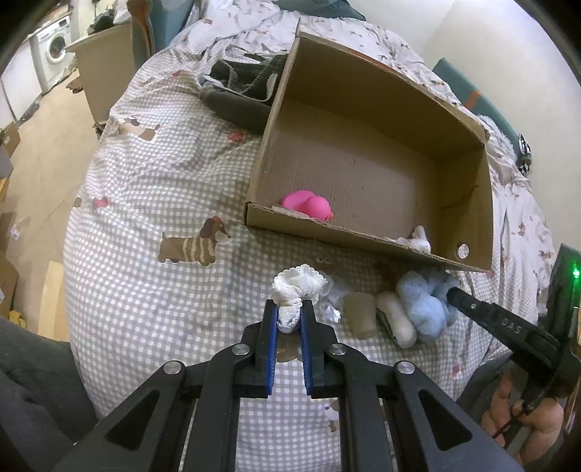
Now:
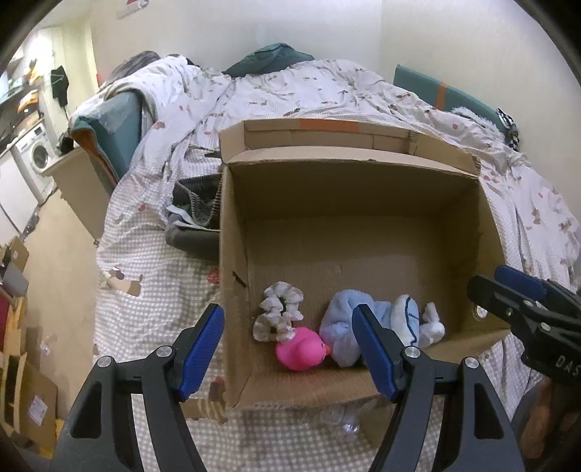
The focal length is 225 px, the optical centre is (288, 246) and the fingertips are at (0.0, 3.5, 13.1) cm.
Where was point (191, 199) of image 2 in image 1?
[230, 74]
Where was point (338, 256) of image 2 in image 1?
[355, 152]
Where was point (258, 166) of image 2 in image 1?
[323, 48]
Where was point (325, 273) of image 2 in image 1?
[340, 159]
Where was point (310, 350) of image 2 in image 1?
[318, 206]
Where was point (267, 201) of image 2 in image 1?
[313, 84]
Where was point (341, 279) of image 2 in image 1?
[351, 169]
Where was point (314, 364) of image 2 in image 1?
[318, 217]
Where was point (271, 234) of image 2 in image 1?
[303, 114]
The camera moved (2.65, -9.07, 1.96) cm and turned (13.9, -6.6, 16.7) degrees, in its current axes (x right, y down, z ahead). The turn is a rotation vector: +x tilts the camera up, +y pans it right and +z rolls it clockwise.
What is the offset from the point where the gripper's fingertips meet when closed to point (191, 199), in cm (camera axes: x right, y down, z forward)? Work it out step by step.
In image 1: (230, 74)
Lens distortion: too large to triangulate
Estimated depth ≈ 29.9 cm
Right of the camera ≈ -14.0 cm
Down from the camera ≈ -6.9 cm
From the fingertips = (right, down, depth) − fingertips = (-14.0, -6.9, 29.9) − (0.0, 3.5, 13.1) = (-14.0, -10.4, 16.8) cm
Between the fingers? no
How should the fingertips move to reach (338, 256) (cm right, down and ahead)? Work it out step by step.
In image 1: (355, 152)
Lens distortion: too large to triangulate
Estimated depth ≈ 25.2 cm
Right of the camera ≈ 5.8 cm
Down from the camera ≈ 1.1 cm
From the fingertips = (right, down, depth) − fingertips = (5.8, 1.1, 25.2) − (0.0, 3.5, 13.1) = (5.8, -2.4, 12.1) cm
Between the fingers? no
